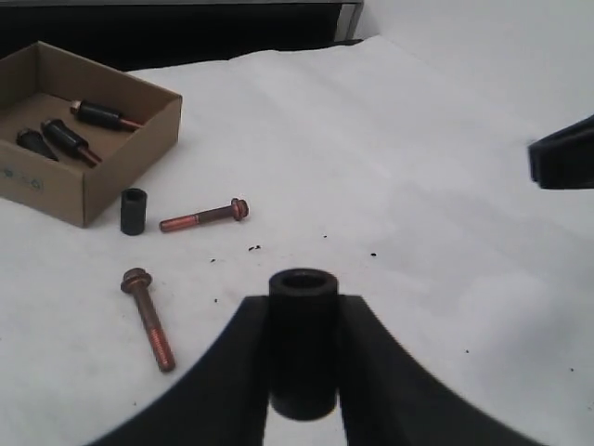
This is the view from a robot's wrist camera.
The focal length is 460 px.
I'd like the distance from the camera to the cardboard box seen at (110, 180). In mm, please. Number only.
352

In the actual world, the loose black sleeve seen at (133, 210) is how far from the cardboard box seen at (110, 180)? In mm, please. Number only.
36

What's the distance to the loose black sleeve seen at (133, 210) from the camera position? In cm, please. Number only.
33.5

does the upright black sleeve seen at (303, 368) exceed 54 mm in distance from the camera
Yes

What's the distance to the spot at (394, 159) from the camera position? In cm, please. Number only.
54.2

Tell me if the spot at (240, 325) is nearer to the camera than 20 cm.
Yes

